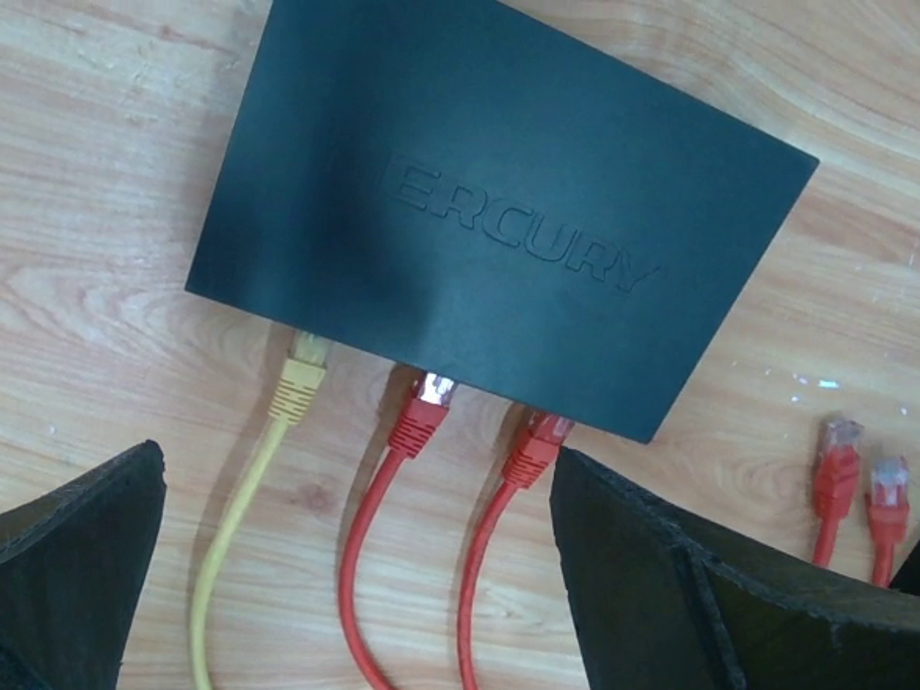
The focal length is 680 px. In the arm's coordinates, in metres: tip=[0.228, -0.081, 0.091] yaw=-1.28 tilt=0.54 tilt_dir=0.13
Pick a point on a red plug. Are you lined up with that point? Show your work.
Red plug: pixel (889, 509)
Going straight down, the gripper lands at: (333, 359)
Offset right in the picture: about 0.225 m
Offset up in the picture: about -0.071 m
Picture right, in the arm's axes = (cos(yaw), sin(yaw)) = (cos(-1.28), sin(-1.28)) = (0.287, -0.958)
Picture up, in the arm's axes = (-sin(yaw), cos(yaw)) = (0.958, 0.287)
Move = offset right * picture right + offset up * picture up = 0.225 * (0.287, -0.958) + (-0.071) * (0.958, 0.287) = (-0.003, -0.236) m
Target = tip + move = (0.228, -0.081) + (-0.003, -0.236) = (0.225, -0.317) m
Distance to move = sqrt((-0.003)^2 + (-0.236)^2) = 0.236 m
Lined up (within 0.02 m)? 0.236 >= 0.02, so no
